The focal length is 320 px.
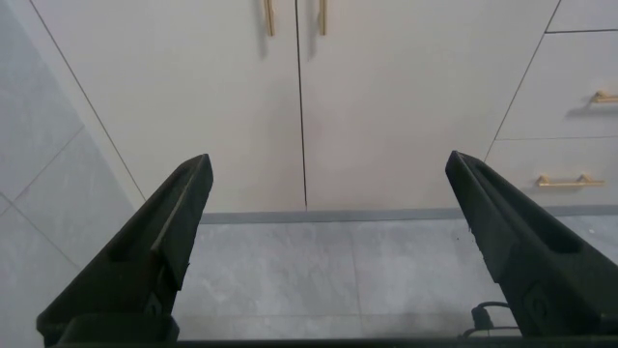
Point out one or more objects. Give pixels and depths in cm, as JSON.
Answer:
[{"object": "double cabinet doors", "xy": [304, 97], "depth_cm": 60.6}]

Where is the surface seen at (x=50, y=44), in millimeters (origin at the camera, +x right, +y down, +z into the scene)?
(-430, -218, 519)

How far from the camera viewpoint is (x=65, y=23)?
49.9 cm

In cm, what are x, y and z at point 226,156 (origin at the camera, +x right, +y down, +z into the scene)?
(-18.3, -4.4, 70.7)

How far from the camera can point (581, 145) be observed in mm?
717

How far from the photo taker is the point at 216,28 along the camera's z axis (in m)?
0.511

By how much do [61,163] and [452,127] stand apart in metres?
0.770

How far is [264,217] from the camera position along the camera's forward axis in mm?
933

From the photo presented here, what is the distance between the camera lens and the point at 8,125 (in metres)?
0.469

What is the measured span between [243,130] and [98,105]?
0.916 feet

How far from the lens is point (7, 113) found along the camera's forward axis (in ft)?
1.533

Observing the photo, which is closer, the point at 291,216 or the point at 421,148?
the point at 421,148

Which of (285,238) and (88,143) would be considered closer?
(88,143)

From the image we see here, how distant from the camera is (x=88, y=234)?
2.079 ft

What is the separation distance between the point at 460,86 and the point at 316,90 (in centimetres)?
27.6

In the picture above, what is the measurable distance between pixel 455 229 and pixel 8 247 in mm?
992

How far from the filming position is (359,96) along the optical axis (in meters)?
0.607

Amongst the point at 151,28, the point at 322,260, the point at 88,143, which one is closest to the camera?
the point at 151,28
